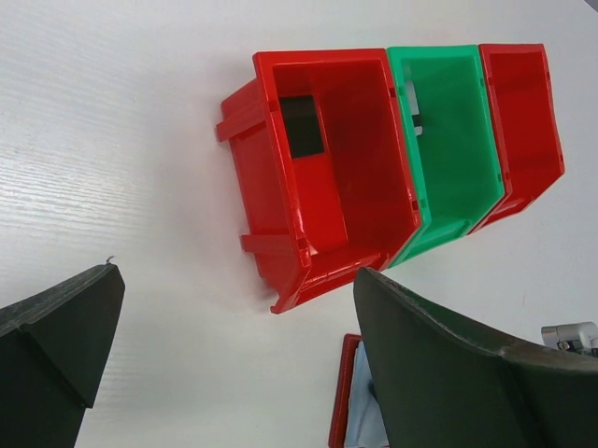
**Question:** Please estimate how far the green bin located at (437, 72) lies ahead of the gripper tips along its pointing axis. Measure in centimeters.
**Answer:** 27.3 centimeters

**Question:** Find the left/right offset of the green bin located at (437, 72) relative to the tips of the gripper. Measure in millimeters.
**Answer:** 178 millimeters right

